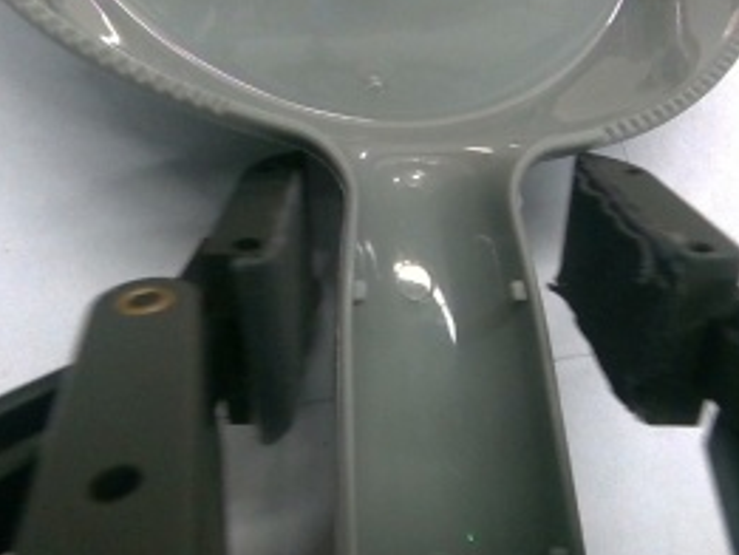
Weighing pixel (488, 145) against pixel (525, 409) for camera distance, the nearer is pixel (525, 409).
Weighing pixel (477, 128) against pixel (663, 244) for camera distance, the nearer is pixel (663, 244).
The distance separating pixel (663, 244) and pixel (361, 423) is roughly 45 mm.
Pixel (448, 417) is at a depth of 84 mm.
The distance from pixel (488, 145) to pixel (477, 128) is 12 mm.
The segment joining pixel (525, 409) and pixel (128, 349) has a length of 51 mm.
